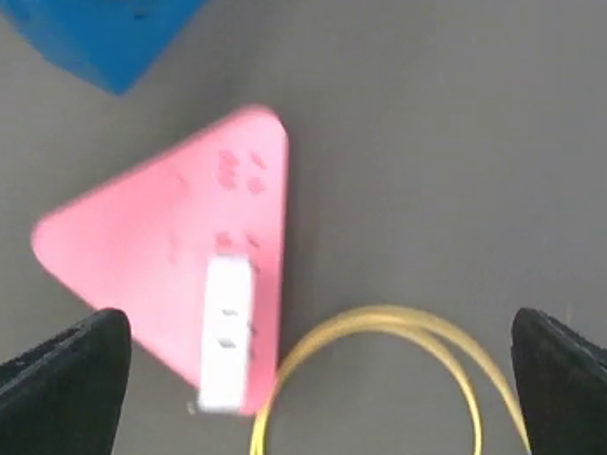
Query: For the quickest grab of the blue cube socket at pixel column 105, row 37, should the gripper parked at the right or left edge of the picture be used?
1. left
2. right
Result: 1. left
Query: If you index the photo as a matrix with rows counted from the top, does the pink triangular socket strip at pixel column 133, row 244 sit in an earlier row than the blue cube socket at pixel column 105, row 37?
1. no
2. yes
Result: 1. no
